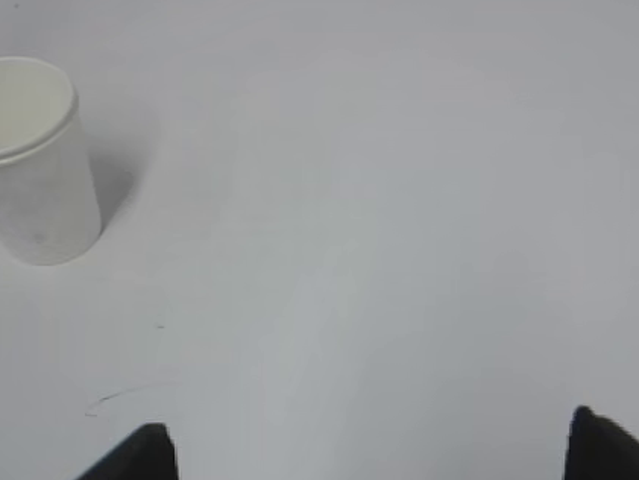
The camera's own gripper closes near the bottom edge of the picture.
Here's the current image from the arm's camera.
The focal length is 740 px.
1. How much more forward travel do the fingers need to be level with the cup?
9.9 inches.
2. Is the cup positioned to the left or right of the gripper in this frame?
Left.
